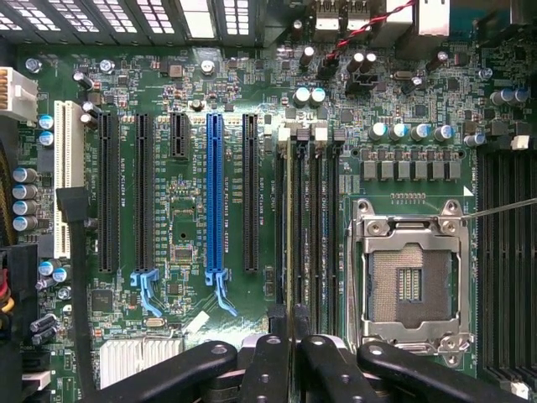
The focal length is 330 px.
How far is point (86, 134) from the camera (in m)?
0.191
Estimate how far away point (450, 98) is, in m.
0.203
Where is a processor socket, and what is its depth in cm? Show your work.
Location: (407, 291)
Opposite edges: (347, 282), (469, 283)
Apparent size = √((469 - 347)² + (283 - 282)²) = 122 px
Physical size ≈ 7.6 cm
Distance from the camera = focal length × physical size / apparent size = 330 × 7.6 / 122 = 20.6 cm
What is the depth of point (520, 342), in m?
0.201
